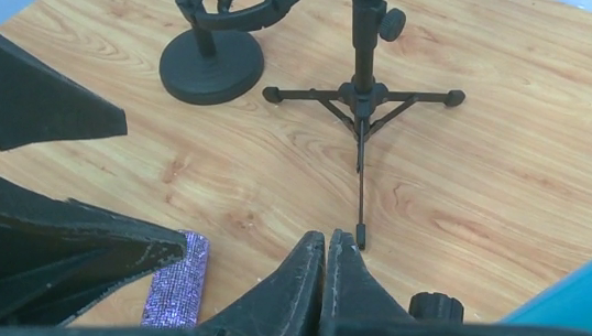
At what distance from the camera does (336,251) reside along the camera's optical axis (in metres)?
0.12

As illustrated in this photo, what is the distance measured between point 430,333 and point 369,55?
337 millimetres

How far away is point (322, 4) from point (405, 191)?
0.28m

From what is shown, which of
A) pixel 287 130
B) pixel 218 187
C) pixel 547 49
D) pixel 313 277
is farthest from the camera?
pixel 547 49

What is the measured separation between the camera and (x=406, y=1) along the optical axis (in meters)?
0.57

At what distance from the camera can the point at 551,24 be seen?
1.711 ft

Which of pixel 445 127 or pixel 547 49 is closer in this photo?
pixel 445 127

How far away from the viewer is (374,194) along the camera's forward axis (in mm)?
417

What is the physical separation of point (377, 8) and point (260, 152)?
0.19 meters

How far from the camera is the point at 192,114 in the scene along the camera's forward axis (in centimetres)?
49.1

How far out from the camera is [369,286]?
96 millimetres

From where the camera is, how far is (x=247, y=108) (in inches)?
19.28

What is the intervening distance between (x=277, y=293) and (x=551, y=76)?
19.18 inches

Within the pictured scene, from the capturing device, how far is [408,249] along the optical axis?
38.4 centimetres

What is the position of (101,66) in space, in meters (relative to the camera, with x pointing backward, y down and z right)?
(-0.544, -0.111, -0.211)

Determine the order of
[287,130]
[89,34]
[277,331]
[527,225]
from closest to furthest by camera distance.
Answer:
[277,331] → [527,225] → [287,130] → [89,34]

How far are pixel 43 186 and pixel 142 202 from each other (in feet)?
0.32

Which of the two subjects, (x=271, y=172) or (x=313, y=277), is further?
(x=271, y=172)

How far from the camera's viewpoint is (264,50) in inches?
21.14

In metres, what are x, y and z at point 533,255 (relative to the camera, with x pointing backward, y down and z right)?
(-0.369, 0.071, 0.195)

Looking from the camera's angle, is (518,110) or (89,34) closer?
(518,110)

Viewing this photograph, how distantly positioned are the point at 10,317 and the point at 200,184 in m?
0.29

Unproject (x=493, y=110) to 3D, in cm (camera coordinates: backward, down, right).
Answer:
(-45.8, -5.7, 19.8)
